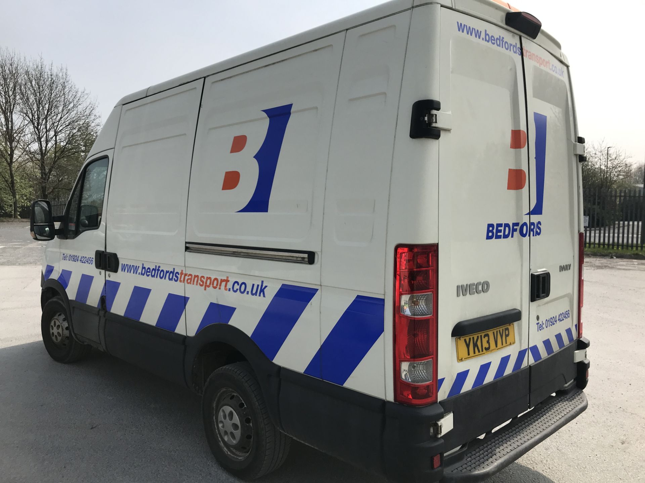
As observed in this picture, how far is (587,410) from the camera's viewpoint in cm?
402

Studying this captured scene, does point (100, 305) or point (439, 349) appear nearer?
point (439, 349)

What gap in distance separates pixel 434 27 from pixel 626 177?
27.4 metres

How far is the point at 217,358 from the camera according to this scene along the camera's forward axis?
3.32 metres

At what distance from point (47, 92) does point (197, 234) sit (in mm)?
31810

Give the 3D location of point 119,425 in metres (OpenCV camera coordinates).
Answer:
(-1.55, 1.40, 3.74)

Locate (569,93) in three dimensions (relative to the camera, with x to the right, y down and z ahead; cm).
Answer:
(158, -95, 314)

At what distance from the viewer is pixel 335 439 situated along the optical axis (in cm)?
235

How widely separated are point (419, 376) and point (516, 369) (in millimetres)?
810

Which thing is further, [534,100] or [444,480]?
[534,100]

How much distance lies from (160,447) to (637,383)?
4.23m

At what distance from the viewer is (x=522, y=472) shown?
10.0ft

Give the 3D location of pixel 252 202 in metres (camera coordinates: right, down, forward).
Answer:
(-0.41, -0.23, 2.85)

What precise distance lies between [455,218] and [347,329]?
72 centimetres

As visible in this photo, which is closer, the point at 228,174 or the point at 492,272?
the point at 492,272

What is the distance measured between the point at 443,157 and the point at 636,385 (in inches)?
148

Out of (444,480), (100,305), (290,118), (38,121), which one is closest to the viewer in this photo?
(444,480)

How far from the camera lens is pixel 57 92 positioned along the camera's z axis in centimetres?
2969

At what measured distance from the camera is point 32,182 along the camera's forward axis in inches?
1224

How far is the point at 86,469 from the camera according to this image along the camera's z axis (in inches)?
122

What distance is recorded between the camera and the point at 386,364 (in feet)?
7.10

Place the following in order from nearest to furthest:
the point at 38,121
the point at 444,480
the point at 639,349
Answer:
the point at 444,480, the point at 639,349, the point at 38,121

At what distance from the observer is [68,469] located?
310cm
